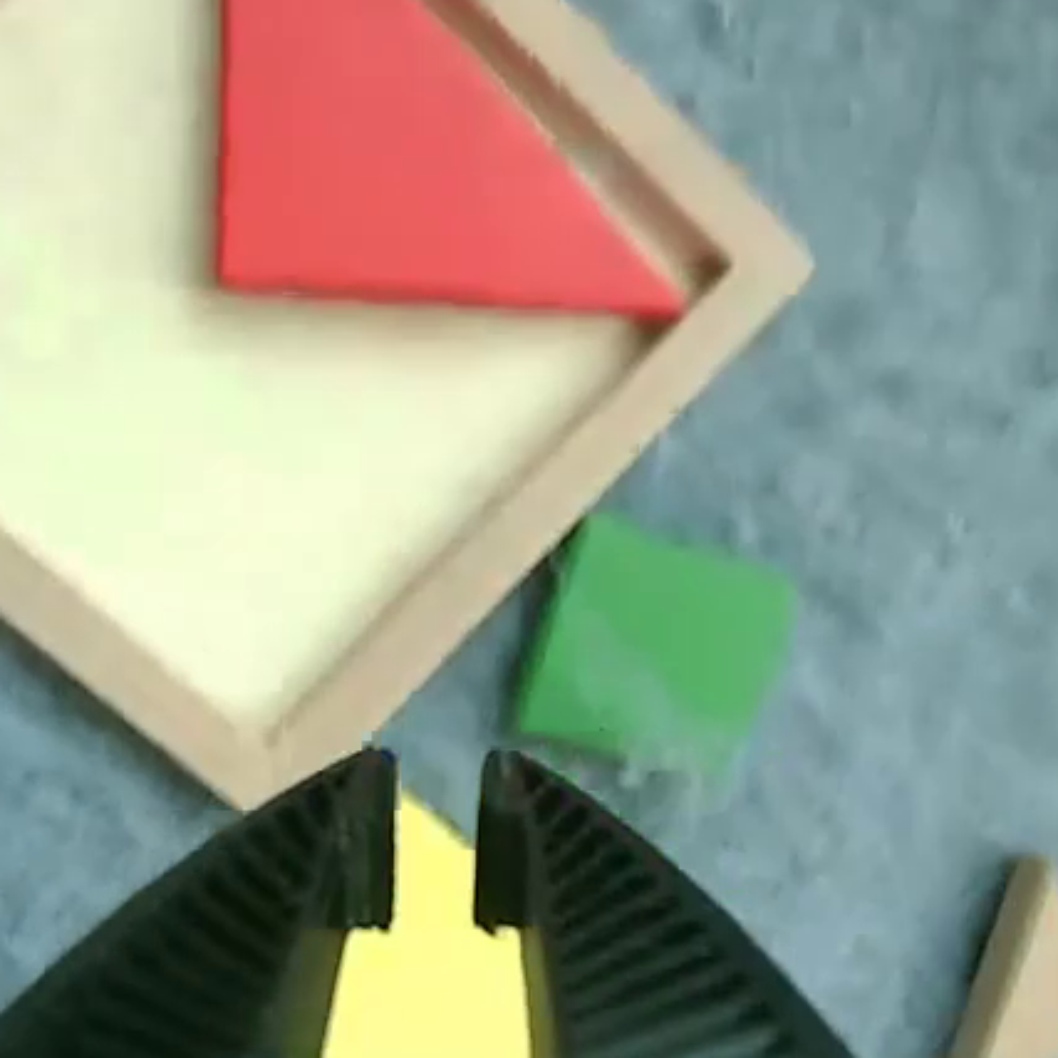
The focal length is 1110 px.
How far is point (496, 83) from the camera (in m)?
0.157
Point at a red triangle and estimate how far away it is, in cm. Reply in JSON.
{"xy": [387, 174], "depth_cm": 15.5}
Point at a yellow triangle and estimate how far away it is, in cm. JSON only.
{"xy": [427, 1012], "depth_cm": 17.4}
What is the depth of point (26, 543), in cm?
15.4
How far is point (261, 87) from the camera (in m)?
0.151
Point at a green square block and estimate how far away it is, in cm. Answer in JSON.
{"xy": [657, 652], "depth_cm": 16.8}
